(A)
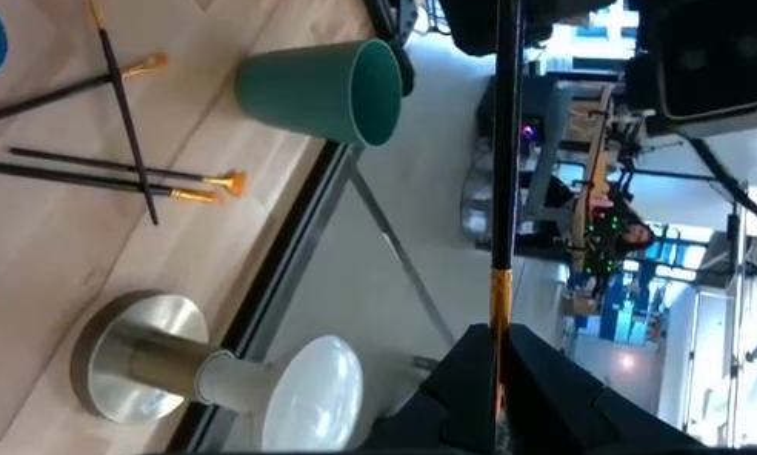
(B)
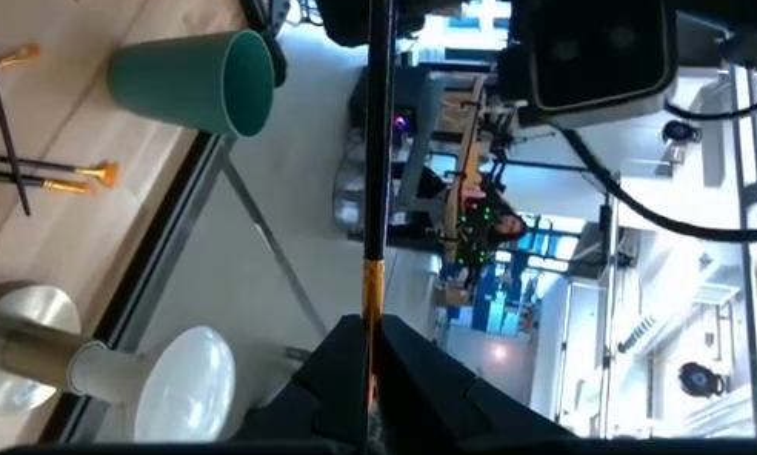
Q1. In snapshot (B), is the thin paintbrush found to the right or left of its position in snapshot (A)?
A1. left

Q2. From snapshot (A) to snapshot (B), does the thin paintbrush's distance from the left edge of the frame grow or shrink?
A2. shrink

